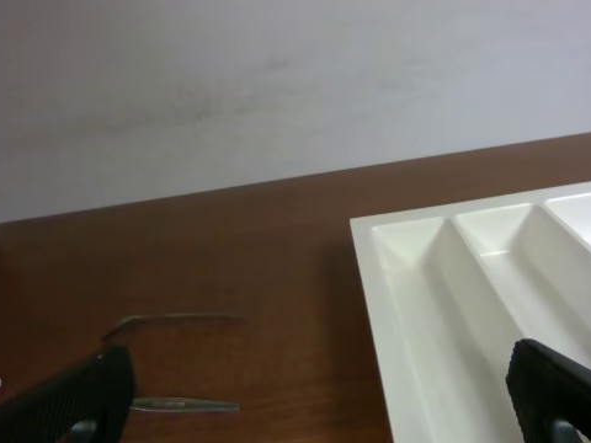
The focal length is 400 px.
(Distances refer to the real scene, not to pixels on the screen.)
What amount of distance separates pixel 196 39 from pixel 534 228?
0.472 meters

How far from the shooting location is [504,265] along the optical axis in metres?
0.378

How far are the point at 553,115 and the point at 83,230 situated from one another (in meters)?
0.722

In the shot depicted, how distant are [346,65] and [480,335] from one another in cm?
39.8

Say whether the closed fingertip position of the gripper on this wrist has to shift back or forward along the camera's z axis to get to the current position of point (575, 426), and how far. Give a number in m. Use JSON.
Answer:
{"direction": "back", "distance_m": 0.026}

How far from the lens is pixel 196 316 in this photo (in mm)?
396

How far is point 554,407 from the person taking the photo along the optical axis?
75mm

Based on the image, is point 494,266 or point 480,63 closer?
point 494,266

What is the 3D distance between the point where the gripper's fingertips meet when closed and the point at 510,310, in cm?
22.4

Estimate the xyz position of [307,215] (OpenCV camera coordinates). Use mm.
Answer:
(16, -7, 524)

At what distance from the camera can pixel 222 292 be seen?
42.3cm

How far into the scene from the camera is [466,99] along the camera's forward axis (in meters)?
0.566

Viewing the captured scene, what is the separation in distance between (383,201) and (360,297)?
17.8cm

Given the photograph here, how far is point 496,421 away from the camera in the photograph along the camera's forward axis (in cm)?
25.5

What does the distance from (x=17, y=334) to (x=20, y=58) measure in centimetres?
37.2

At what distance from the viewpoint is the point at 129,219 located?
24.25 inches

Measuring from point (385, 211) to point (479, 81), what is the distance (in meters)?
0.248

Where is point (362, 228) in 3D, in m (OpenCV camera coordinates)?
(0.064, 0.006, 0.378)

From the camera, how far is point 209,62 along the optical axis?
554mm

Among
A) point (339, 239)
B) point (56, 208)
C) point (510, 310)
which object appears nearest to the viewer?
point (510, 310)

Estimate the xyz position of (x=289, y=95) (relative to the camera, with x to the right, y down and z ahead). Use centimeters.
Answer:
(-0.7, -18.0, 57.2)

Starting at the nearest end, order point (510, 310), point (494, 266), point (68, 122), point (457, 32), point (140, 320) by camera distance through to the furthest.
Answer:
point (510, 310) → point (494, 266) → point (140, 320) → point (457, 32) → point (68, 122)

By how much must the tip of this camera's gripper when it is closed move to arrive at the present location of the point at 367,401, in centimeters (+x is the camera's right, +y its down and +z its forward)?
(4.6, 9.6, 18.9)

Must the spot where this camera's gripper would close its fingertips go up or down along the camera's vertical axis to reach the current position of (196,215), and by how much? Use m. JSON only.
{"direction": "up", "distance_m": 0.042}

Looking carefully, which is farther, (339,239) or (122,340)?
(339,239)

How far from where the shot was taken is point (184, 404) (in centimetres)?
31.2

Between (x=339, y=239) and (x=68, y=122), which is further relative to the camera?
(x=68, y=122)
